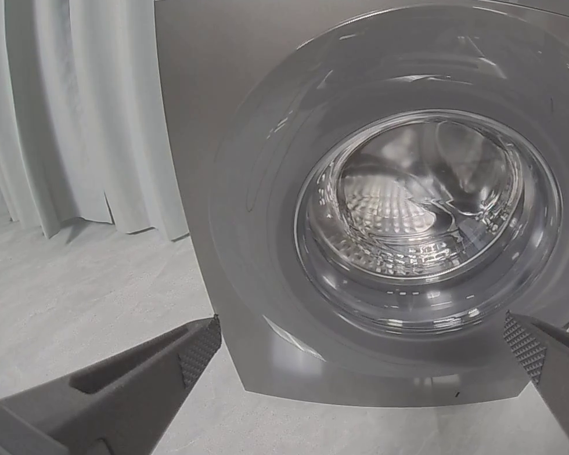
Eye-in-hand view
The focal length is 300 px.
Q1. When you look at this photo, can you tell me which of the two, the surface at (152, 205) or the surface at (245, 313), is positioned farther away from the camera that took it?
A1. the surface at (152, 205)

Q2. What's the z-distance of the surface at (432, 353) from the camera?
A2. 37.8 cm

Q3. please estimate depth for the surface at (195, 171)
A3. 34.4 cm

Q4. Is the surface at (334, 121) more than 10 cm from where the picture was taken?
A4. yes

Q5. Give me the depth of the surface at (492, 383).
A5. 47.0 cm

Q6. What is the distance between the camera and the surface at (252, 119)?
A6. 25.7 cm

